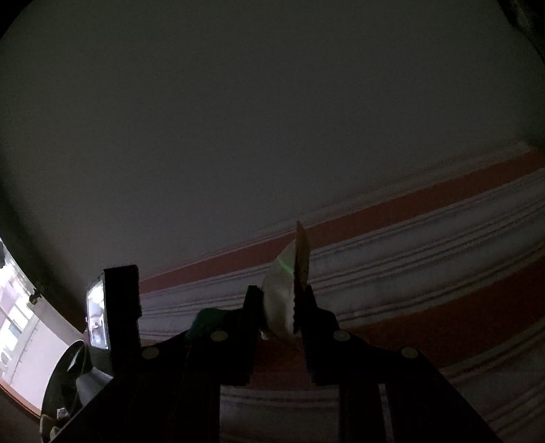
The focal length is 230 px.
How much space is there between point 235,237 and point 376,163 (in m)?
0.304

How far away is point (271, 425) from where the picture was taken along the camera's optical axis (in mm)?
144

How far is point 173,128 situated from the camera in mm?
341

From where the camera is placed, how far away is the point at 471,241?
185 mm

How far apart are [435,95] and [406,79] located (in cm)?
6.2

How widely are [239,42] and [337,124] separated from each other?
0.650ft

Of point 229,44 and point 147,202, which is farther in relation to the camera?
point 147,202

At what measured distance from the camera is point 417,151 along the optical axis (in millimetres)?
327

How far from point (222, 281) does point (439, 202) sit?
1.212 feet

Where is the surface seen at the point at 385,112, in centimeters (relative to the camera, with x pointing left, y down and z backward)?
(-17.5, -17.3, -29.9)

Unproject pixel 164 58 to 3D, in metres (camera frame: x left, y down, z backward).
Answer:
(0.174, -0.265, -0.269)

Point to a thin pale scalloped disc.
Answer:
(284, 293)

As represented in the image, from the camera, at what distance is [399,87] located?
0.270 m

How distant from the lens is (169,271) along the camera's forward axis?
1.743 ft

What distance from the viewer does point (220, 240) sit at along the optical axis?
469 millimetres

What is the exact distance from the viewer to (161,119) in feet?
1.089

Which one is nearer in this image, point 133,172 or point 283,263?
point 283,263

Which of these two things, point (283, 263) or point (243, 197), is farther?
point (243, 197)
